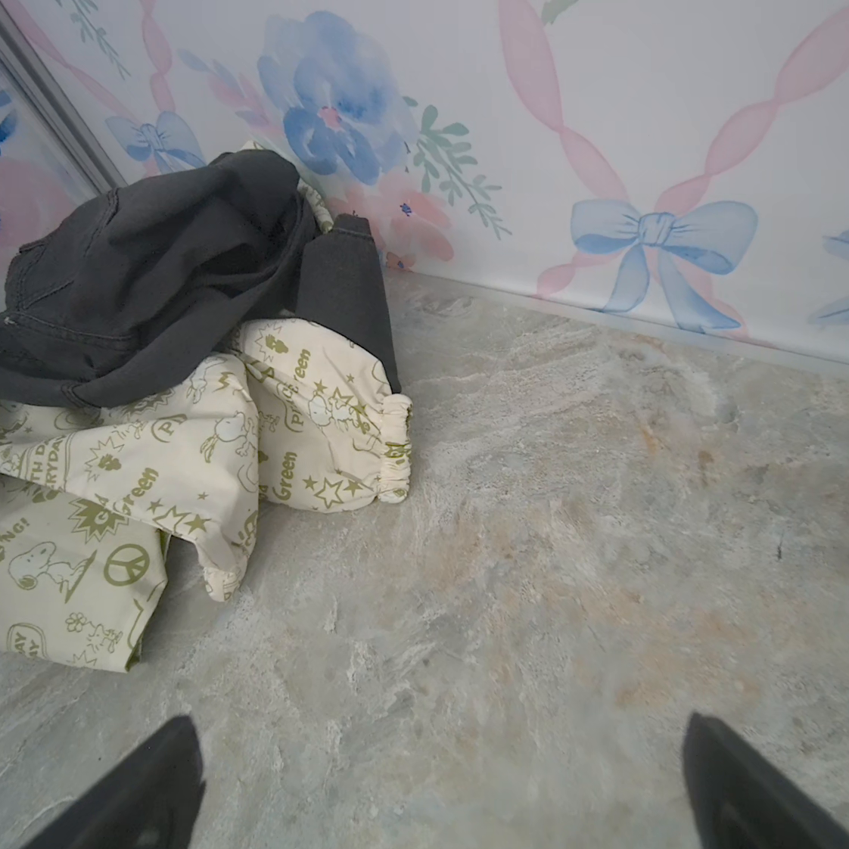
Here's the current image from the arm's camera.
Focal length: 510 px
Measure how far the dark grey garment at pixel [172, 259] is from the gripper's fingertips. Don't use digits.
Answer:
Seventeen inches
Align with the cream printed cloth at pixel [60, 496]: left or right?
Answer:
Left
